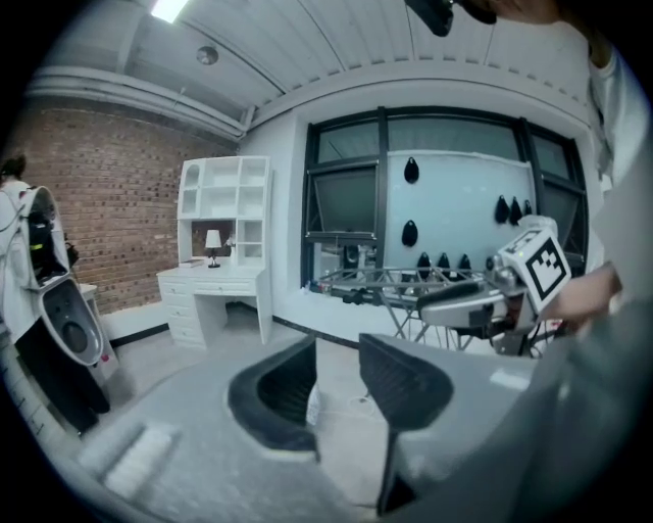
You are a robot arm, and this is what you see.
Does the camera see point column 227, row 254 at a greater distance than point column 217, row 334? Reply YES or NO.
YES
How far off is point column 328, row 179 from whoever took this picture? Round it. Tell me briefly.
About 1.7 m from the camera.
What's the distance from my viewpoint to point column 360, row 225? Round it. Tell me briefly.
Depth: 1.8 m.
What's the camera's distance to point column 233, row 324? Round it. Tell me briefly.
Depth: 1.6 m.
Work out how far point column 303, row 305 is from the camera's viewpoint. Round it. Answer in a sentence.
I'd estimate 1.6 m.
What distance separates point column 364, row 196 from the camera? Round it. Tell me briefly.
1.6 m, roughly.
